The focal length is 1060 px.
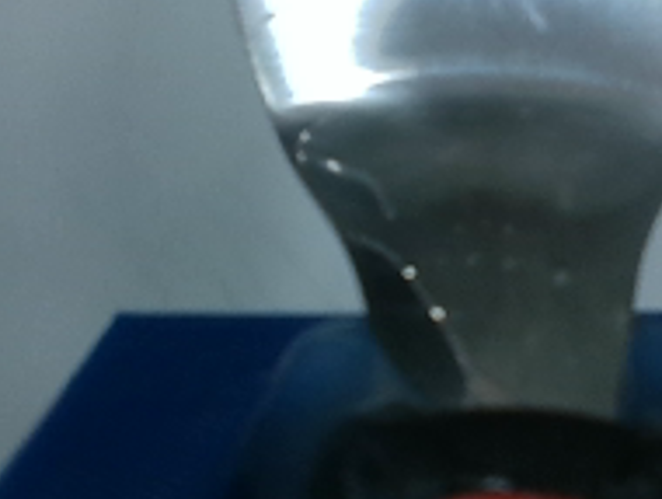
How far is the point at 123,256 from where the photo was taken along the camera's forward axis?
0.209 m

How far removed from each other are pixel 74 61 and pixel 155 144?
27mm

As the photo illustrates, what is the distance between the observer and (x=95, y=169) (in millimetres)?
217

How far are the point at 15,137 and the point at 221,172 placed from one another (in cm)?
4.1

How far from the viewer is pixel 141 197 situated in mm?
215

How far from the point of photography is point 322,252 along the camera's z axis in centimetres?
21.4

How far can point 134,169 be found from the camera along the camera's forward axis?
218 millimetres

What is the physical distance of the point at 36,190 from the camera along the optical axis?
213 mm

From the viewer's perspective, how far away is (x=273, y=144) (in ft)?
0.739

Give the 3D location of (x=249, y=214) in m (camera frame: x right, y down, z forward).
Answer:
(-0.017, -0.007, 0.216)

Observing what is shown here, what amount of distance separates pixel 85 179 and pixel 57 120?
0.016m

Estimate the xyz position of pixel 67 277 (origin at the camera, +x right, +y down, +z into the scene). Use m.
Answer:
(-0.050, 0.005, 0.206)

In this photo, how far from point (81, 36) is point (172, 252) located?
56mm

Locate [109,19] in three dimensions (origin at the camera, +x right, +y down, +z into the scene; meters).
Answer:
(-0.048, -0.050, 0.235)

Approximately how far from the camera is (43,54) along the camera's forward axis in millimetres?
229

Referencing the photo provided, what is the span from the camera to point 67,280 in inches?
8.08

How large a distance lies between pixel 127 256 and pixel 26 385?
3.1cm
